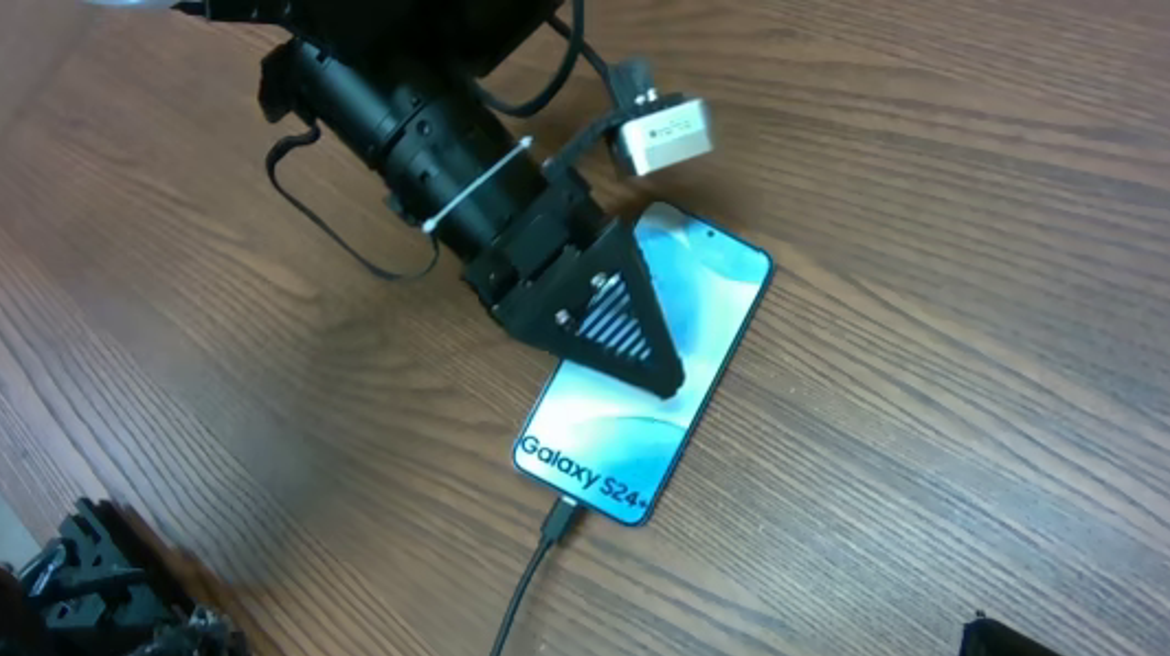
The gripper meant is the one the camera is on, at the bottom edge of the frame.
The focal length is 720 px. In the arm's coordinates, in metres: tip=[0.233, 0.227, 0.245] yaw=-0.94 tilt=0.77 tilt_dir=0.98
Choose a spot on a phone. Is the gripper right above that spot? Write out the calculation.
Phone: pixel (606, 435)
Going straight down, the gripper lands at: (790, 618)
Offset right in the picture ≈ -0.087 m
Offset up in the picture ≈ 0.091 m
Picture right, in the arm's axes = (cos(yaw), sin(yaw)) = (cos(-0.94), sin(-0.94)) = (0.590, -0.808)
Picture up, in the arm's axes = (-sin(yaw), cos(yaw)) = (0.808, 0.590)
Move = offset right * picture right + offset up * picture up = -0.087 * (0.590, -0.808) + 0.091 * (0.808, 0.590) = (0.022, 0.124) m
New position = tip + move = (0.233, 0.227) + (0.022, 0.124) = (0.255, 0.351) m
Distance to move = sqrt(0.022^2 + 0.124^2) = 0.126 m
Lined up (within 0.02 m)? 0.126 >= 0.02, so no
